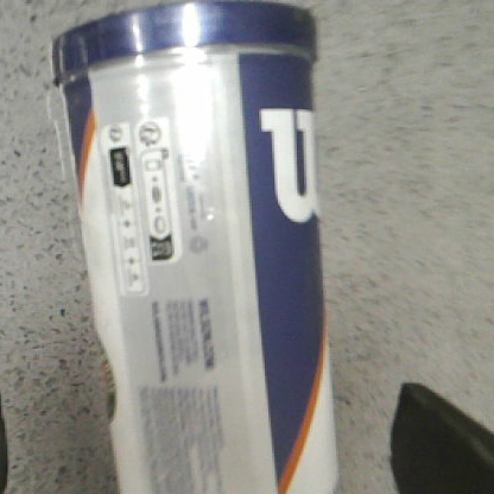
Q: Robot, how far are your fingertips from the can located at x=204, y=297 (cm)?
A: Estimated at 3.1 centimeters.
